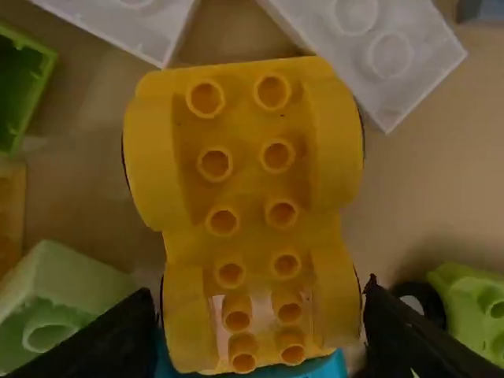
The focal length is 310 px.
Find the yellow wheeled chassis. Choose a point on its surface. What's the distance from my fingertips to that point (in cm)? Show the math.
Where the fingertips would meet: pixel (260, 303), depth ~ 9.5 cm
Yellow wheeled chassis: pixel (246, 184), depth ~ 8.1 cm
Forward = object depth - fingertip depth = 8.1 - 9.5 = -1.4 cm
Right of the fingertips ~ -0.4 cm
Down from the fingertips ~ -3.6 cm
Distance = sqrt(forward**2 + right**2 + down**2) = sqrt((-1.4)**2 + (-0.4)**2 + (-3.6)**2) = 3.9 cm
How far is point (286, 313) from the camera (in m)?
0.09
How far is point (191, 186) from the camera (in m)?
0.08
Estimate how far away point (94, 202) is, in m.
0.10
